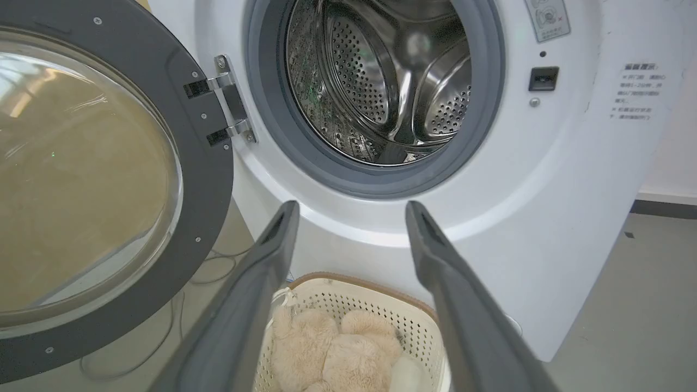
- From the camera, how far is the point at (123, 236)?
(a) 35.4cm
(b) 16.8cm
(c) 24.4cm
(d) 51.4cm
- (a)
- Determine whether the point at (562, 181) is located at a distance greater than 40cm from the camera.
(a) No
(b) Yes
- (a)
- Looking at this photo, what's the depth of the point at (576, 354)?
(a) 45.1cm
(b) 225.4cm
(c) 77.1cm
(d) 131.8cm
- (a)
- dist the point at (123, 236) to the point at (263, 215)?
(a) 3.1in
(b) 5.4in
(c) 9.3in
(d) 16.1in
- (c)
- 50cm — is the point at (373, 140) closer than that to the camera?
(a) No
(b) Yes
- (a)
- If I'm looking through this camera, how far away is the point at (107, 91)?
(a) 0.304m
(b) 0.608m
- (a)
